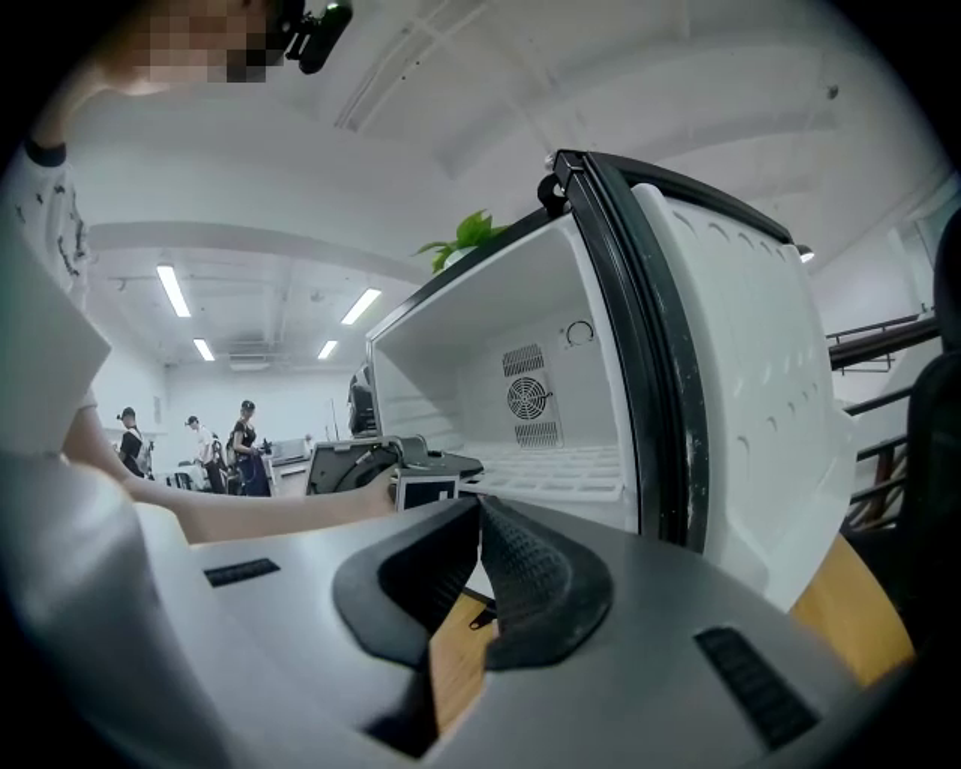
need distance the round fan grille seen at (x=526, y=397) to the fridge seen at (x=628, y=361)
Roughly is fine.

Approximately 30 cm

